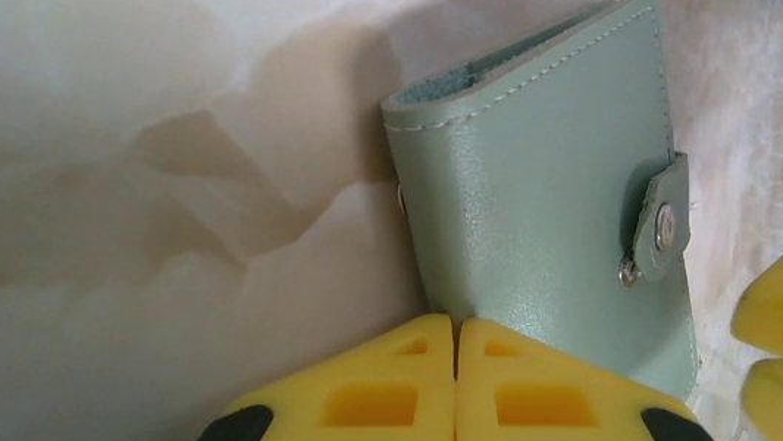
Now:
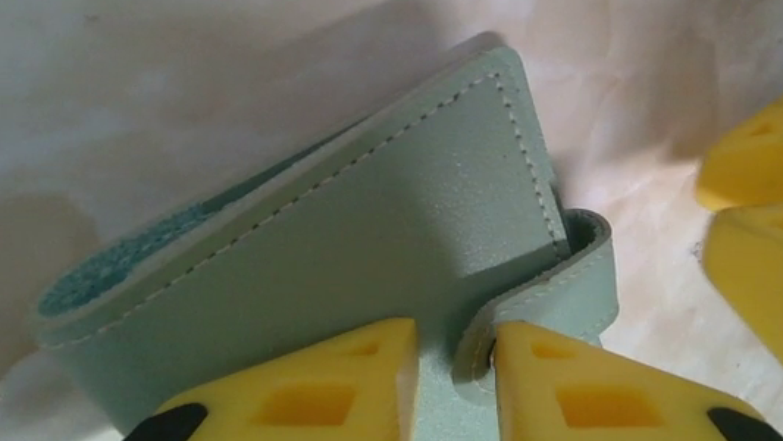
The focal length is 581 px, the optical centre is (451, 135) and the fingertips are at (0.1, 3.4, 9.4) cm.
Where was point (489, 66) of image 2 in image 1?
[649, 1]
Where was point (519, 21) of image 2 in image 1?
out of view
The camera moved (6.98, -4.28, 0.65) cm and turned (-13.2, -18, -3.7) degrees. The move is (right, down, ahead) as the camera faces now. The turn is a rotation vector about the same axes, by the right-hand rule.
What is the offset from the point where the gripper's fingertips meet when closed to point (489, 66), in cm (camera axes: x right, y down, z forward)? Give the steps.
In image 1: (649, 1)
Lens distortion: small
With the camera's turn undone = (649, 1) rotated by (13.2, 18, 3.7) degrees = (937, -171)
Disparity in x = 937 - 489 = 448 px
Pixels from centre = 937 - 451 = 486 px
Depth = (focal length * move right - pixels from centre * move ahead) / disparity = (581 * 6.98 - 486 * 0.65) / 448 = (4055.38 - 315.9) / 448 = 3739.48 / 448 = 8.3 cm
Right of the camera = (x - centre x) * depth / focal length = (489 - 451) * 8.3 / 581 = 0.5 cm
Down from the camera = (y - centre y) * depth / focal length = (66 - 135) * 8.3 / 581 = -1.0 cm
Offset = (right, down, depth) - fingertips = (0.5, -1.0, 8.3) - (0.1, 3.4, 9.4) = (0.4, -4.4, -1.1) cm
Between the fingers? no
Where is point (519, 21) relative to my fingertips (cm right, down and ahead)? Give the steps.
In image 1: out of view, so can't triangulate
Depth ~ 10.5 cm
Right of the camera = (x - centre x) * depth / focal length = (519 - 451) * 10.5 / 581 = 1.2 cm
Down from the camera = (y - centre y) * depth / focal length = (21 - 135) * 10.5 / 581 = -2.1 cm
Offset = (right, down, depth) - fingertips = (1.2, -2.1, 10.5) - (0.1, 3.4, 9.4) = (1.1, -5.5, 1.1) cm
Between the fingers? no
